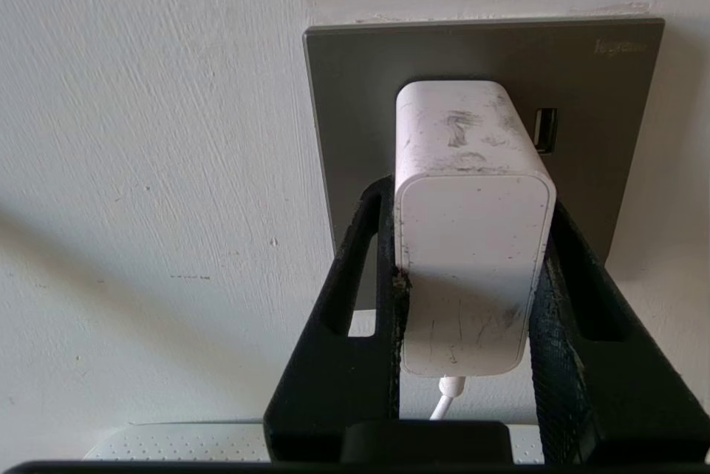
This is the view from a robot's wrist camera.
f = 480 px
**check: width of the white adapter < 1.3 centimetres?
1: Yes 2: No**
2: No

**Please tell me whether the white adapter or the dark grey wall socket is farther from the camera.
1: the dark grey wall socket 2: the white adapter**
1: the dark grey wall socket

